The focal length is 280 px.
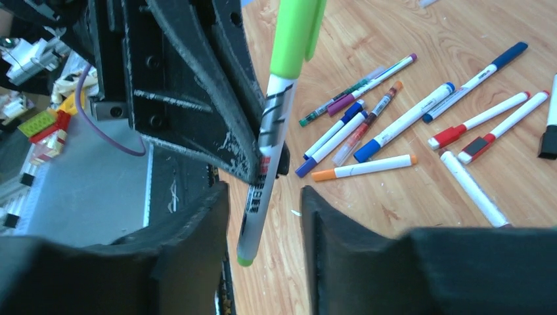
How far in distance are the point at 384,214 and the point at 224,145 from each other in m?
0.241

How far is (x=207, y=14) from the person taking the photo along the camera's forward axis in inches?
5.19

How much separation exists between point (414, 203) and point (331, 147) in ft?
0.390

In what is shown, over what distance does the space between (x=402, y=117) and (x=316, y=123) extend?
0.116 meters

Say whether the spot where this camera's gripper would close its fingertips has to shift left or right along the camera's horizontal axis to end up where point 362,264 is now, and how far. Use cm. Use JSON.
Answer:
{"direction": "right", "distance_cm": 1.9}

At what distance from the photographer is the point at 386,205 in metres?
0.310

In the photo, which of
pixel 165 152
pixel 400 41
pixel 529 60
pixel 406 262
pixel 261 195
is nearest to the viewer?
pixel 406 262

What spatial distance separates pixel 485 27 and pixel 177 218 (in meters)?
0.449

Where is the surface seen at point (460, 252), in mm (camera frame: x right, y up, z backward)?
(22, -11, -33)

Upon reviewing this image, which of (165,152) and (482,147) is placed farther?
(165,152)

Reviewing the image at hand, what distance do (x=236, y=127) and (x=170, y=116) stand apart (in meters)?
0.056

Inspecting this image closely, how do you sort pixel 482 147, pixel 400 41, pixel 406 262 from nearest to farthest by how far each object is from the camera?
pixel 406 262
pixel 482 147
pixel 400 41

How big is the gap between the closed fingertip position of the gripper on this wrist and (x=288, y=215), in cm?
21.5

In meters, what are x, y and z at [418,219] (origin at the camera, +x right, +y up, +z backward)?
(0.148, -0.066, -0.289)

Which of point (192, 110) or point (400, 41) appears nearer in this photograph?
point (192, 110)

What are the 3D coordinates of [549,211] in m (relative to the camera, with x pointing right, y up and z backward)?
(0.243, -0.049, -0.248)

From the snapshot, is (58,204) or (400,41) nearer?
(400,41)

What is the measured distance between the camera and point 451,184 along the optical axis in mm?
291

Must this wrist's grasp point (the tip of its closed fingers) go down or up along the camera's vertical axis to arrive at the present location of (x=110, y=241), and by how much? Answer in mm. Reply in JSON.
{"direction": "down", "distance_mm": 126}

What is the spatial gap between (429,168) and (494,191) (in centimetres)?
6.1

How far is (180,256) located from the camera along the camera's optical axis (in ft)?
0.218

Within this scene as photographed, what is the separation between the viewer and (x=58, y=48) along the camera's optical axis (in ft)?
3.738

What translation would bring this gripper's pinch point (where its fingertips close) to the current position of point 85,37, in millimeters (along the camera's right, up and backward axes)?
(-139, 108, -63)

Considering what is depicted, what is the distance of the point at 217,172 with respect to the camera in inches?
17.58

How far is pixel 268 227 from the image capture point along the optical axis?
359mm

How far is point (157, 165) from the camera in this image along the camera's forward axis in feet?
1.681

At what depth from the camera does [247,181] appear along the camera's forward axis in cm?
11.6
